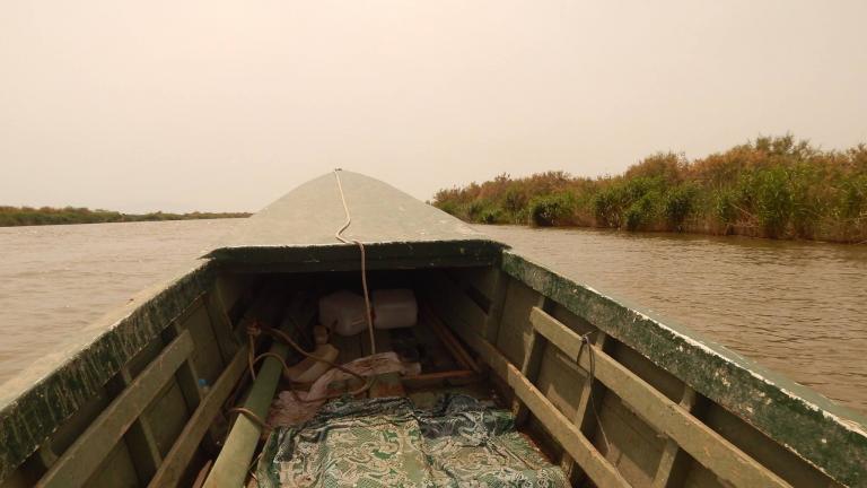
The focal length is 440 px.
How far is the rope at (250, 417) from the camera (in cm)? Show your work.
Edges: (234, 407), (269, 429)
True span ≈ 23.7 cm
Span in the image = √((269 − 234)² + (429 − 407)²) = 41 px
Distance from the camera = focal length × true span / span in the image = 440 × 23.7 / 41 = 254.3 cm
